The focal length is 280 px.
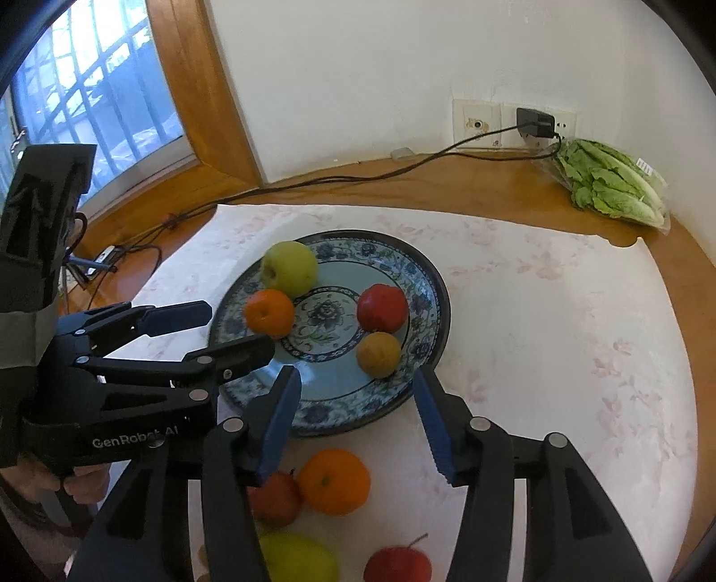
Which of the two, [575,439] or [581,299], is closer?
[575,439]

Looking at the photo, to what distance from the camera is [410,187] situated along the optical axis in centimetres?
33.2

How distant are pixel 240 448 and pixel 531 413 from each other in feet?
0.500

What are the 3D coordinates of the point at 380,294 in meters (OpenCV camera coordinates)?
(0.013, -0.004, 0.169)

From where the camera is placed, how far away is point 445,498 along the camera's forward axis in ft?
0.368

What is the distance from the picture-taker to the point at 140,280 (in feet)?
1.047

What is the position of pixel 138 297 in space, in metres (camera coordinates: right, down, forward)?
(-0.283, -0.005, 0.272)

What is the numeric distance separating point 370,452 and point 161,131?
2.750 ft

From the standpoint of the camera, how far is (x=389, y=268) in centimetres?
21.7

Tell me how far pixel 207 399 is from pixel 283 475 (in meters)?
0.069

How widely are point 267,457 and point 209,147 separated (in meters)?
0.460

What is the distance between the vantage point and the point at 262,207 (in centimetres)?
35.7

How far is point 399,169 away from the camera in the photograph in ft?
1.230

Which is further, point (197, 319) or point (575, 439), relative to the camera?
point (197, 319)

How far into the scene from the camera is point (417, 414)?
148mm

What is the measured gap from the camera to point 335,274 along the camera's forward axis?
227mm

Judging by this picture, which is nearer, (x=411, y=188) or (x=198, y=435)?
(x=198, y=435)

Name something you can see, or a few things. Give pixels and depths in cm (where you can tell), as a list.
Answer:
- wall plug (535, 123): 28.6 cm
- blue patterned plate (421, 278): 19.9 cm
- green apple (298, 560)
- small brownish fruit (378, 354): 15.0 cm
- red apple (383, 308): 16.5 cm
- window (81, 99)
